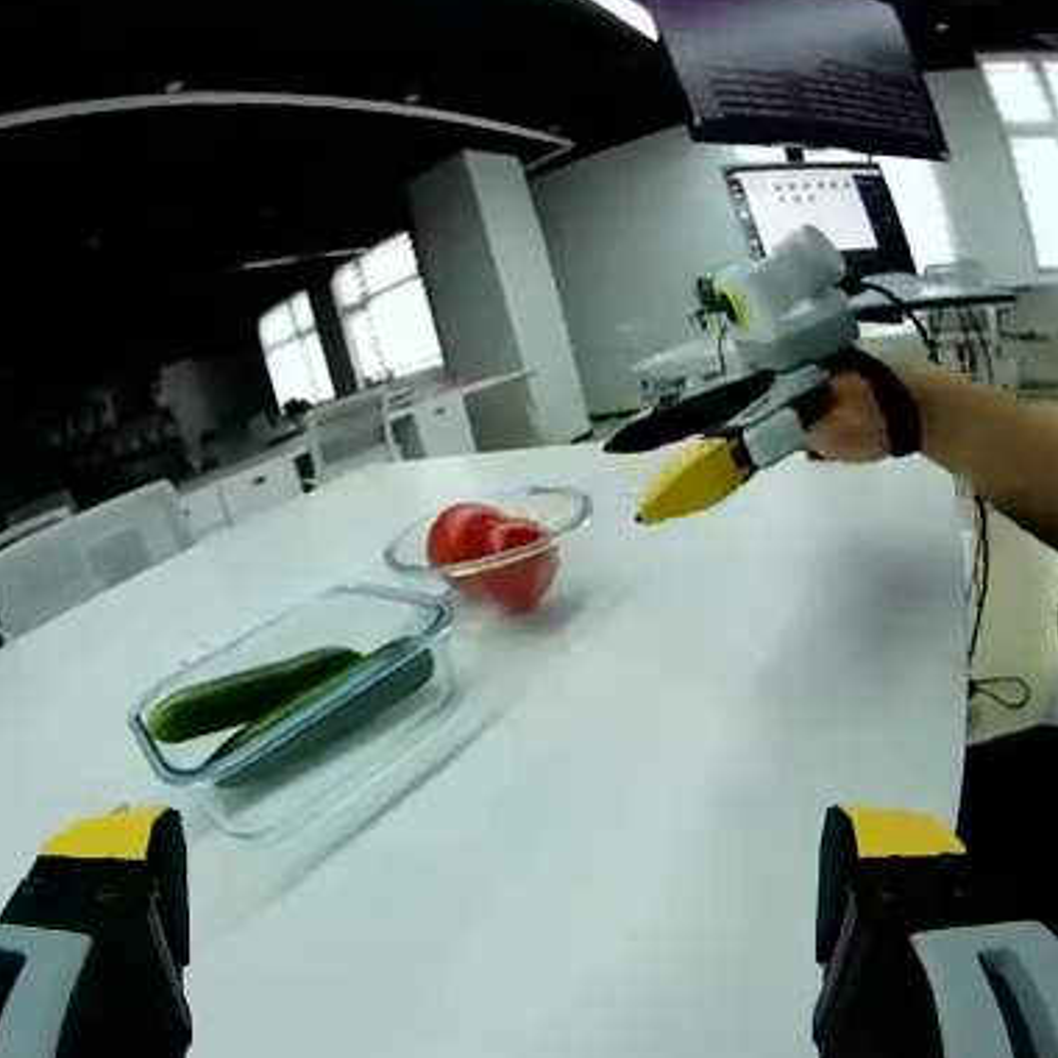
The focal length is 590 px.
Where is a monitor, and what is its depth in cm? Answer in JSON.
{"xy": [845, 199], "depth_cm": 78.2}
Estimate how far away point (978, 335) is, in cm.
276.3
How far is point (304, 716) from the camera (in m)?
0.263
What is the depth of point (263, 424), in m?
4.067
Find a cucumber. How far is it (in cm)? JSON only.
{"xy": [212, 705], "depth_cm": 29.7}
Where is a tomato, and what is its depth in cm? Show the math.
Position in the image: (460, 530)
Endpoints: (426, 540), (494, 525)
Size in the image = sqrt((494 - 426)**2 + (540 - 525)**2) = 70 px
Physical size ~ 5.6 cm
Depth = focal length * physical size / size in the image = 590 * 5.6 / 70 = 47.2 cm
